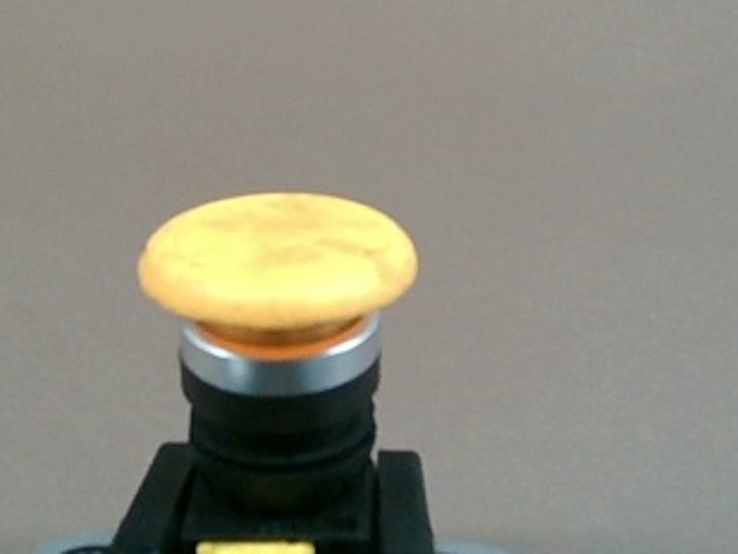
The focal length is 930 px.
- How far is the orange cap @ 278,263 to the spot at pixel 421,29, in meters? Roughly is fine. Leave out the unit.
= 0.23
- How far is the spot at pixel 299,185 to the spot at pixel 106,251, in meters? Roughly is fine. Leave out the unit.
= 0.06
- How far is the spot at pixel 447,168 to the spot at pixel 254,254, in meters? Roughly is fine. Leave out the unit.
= 0.17
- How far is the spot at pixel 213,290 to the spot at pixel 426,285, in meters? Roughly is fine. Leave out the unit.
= 0.14
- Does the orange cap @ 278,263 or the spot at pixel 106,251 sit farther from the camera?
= spot at pixel 106,251
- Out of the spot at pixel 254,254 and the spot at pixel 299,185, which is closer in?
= spot at pixel 254,254
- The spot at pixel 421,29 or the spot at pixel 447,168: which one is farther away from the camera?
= spot at pixel 421,29
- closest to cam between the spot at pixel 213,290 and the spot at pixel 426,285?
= spot at pixel 213,290
